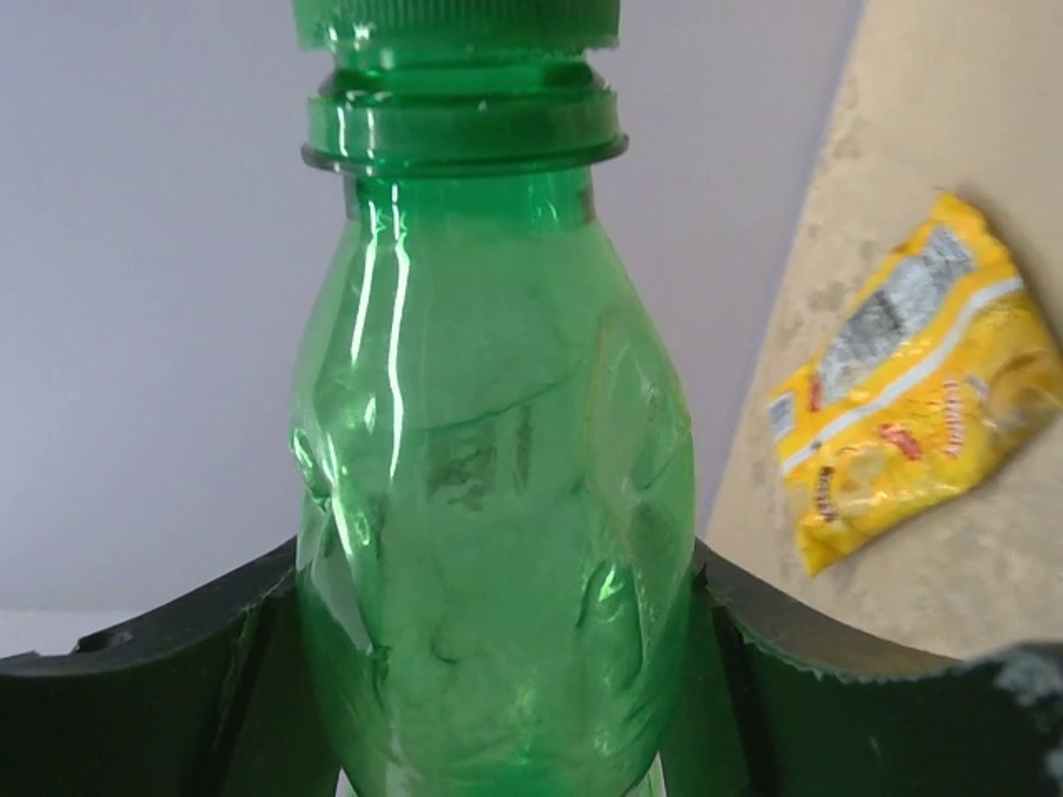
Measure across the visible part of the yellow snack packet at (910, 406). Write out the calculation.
Real span ≈ 21.9 cm
Edges: (797, 537), (1021, 278)
Span in the image = √((1021 − 797)² + (537 − 278)²) = 342 px
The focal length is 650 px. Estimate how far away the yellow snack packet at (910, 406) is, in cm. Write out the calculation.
Depth = focal length × real span ÷ span in the image = 650 × 21.9 ÷ 342 = 41.6 cm
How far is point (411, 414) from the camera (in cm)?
6.9
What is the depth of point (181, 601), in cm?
8.8
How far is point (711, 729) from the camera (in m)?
0.081
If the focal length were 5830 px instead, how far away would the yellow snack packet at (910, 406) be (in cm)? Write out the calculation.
Depth = focal length × real span ÷ span in the image = 5830 × 21.9 ÷ 342 = 373.3 cm
